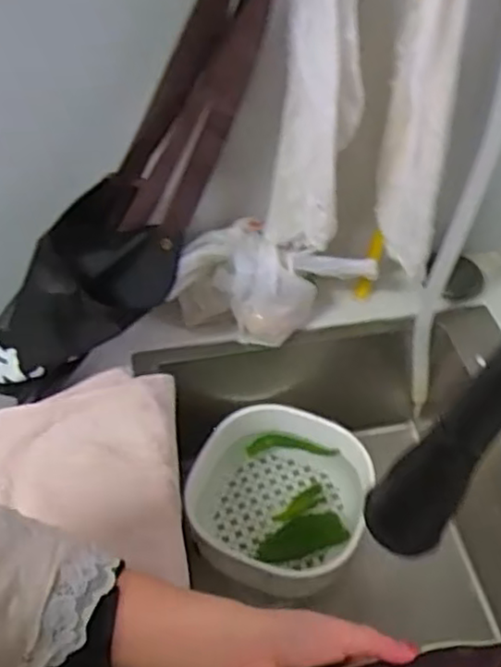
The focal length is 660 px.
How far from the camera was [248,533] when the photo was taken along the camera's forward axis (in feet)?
2.55

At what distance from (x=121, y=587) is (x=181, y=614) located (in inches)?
1.54

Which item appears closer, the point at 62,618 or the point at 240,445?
the point at 62,618

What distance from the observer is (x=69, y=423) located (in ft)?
2.13

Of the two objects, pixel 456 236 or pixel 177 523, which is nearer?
pixel 177 523

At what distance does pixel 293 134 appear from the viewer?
1.908 feet

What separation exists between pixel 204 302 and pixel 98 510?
236mm

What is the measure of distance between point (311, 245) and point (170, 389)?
0.21 metres

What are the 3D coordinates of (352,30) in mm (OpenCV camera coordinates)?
(82, -245, 517)

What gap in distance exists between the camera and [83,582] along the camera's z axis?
1.270ft

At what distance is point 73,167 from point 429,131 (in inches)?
18.06

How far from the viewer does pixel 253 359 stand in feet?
2.56

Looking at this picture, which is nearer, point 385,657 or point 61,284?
point 385,657

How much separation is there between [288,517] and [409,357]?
0.23m

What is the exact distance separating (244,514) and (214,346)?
0.20 metres

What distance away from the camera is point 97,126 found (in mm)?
774

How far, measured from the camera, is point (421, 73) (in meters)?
0.56

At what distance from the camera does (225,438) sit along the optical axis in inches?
32.09

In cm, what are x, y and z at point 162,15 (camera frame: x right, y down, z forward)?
(-8.1, -29.2, 59.5)

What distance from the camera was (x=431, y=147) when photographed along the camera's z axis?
611mm

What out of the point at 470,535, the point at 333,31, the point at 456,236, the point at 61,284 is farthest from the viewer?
the point at 470,535

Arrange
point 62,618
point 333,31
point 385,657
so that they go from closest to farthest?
point 62,618
point 385,657
point 333,31

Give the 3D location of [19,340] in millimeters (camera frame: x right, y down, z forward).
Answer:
(-215, 6, 636)
